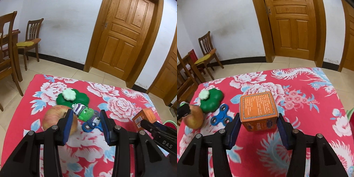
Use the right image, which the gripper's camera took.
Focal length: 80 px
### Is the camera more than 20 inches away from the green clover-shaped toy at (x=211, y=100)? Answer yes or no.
no

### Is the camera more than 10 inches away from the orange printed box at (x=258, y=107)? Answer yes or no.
no

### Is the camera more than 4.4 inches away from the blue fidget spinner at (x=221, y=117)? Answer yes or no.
yes

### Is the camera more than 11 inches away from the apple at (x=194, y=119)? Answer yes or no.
no

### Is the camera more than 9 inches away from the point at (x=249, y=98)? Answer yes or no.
no

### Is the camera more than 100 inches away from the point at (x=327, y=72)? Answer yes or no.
no

